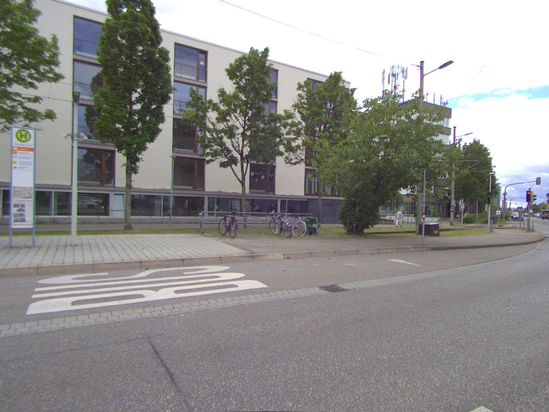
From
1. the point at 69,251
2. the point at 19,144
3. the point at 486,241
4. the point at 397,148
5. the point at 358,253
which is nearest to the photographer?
the point at 69,251

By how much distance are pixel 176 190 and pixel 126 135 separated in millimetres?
7635

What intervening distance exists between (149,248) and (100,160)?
16392 mm

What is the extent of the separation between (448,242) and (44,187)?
2196cm

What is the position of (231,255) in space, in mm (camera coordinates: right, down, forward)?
(-1157, 1284, 9021)

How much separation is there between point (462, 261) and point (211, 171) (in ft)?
64.7

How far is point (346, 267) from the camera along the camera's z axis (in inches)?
343

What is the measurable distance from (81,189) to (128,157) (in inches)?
248

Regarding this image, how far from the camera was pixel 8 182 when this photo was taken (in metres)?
8.72

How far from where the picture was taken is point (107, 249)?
875cm

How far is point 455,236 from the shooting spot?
1775 cm

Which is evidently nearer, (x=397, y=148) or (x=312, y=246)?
(x=312, y=246)

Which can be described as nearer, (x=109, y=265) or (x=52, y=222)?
(x=109, y=265)

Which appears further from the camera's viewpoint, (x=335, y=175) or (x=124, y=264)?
(x=335, y=175)

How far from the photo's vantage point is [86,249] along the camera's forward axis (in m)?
8.71

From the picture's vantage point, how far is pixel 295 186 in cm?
3100

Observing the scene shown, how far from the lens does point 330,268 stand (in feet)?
27.6

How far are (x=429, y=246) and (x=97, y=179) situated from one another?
22746mm

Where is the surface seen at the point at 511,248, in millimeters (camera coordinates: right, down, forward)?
(10142, 1737, 14726)

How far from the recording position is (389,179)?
16.3 meters

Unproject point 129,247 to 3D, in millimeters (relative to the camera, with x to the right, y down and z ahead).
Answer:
(-4021, 1092, 9264)

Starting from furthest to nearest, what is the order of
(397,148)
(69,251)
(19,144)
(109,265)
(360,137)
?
(397,148) > (360,137) > (19,144) > (69,251) > (109,265)

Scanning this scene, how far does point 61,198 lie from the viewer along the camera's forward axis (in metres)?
20.4
